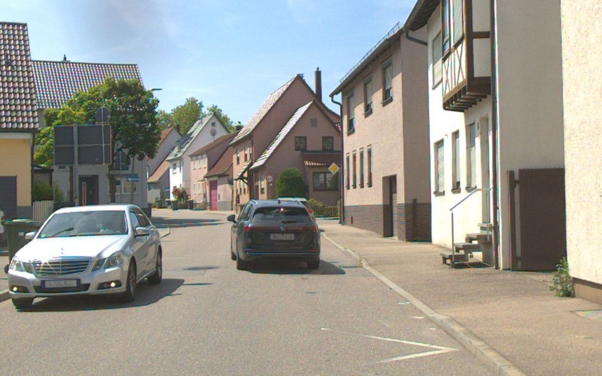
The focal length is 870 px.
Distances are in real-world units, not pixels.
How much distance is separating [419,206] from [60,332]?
19.9 m

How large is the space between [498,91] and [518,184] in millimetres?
1756

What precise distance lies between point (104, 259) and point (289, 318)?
3576 millimetres

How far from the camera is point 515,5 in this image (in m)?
16.9

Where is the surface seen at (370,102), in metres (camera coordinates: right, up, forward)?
(2.84, 3.33, 35.90)

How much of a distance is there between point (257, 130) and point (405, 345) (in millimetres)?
61775

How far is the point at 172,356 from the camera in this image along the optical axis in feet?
27.7

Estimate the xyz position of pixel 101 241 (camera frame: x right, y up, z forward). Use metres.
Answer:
(-3.18, -0.81, 13.81)

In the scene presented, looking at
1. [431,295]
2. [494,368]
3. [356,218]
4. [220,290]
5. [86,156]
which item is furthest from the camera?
[356,218]

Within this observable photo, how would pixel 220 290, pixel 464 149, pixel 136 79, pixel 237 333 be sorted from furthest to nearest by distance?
pixel 136 79 > pixel 464 149 > pixel 220 290 > pixel 237 333

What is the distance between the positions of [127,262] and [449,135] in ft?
38.7

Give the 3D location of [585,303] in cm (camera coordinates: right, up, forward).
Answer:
(361, -141, 1116)

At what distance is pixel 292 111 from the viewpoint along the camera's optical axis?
233ft

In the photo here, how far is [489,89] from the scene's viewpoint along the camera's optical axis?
1734 centimetres

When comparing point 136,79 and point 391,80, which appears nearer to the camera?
point 391,80

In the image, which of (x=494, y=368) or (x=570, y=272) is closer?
(x=494, y=368)

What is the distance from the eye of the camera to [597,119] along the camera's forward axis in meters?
11.2

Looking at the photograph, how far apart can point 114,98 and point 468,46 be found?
36.4 m

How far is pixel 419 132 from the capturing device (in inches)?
1152

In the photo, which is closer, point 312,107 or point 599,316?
point 599,316

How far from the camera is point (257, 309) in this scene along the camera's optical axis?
1198 centimetres

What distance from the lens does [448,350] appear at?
29.0ft

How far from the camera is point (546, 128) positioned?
1686cm
